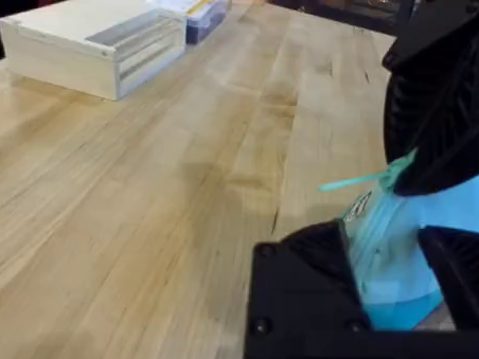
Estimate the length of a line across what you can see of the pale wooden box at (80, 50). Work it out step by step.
True size ≈ 20.7 cm
Opposite edges: (4, 50), (183, 50)
Size in the image = 183 - 4 = 179 px
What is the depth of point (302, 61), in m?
0.62
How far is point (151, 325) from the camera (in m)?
0.21
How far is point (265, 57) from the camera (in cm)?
60.1
